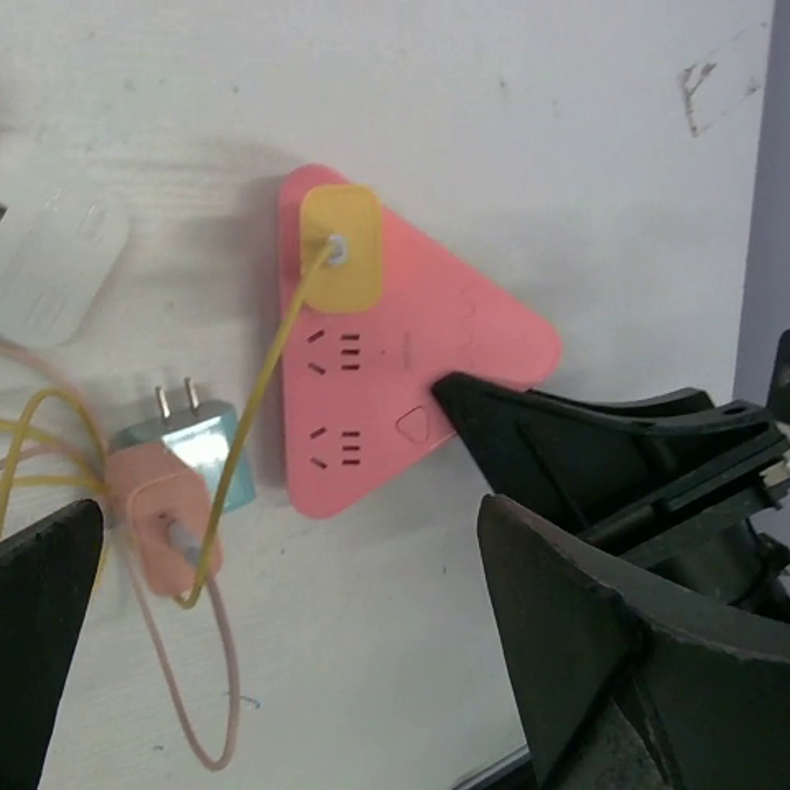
Of the pink triangular socket block at (361,415) or the teal plug at (196,435), which one would someone be wrong to call the one on the right in this photo?
Answer: the teal plug
Which way would a fan aimed from the yellow plug at (339,214) at the teal plug at (196,435) push the air, left or right as seen by the camera?
Answer: left
Which of the pink triangular socket block at (361,415) or the yellow plug at (339,214) survives longer if the picture is cropped downward from its top?
Answer: the pink triangular socket block
